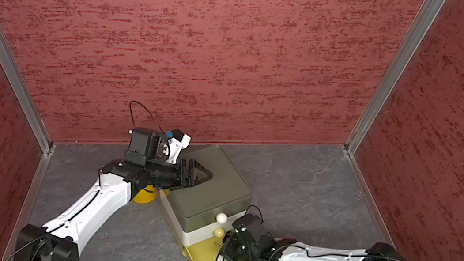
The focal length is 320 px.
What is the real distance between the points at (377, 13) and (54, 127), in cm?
111.3
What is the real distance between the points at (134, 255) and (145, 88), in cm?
54.0
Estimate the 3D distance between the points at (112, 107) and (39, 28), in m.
0.326
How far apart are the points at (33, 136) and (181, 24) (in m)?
0.690
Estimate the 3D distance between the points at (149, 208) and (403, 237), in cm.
79.4
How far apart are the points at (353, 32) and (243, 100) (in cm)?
37.1
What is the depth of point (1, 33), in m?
0.923
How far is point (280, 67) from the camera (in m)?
1.007
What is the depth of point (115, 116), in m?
1.170
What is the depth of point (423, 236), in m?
0.904
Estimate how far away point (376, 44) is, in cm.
95.9
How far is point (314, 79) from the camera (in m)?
1.046
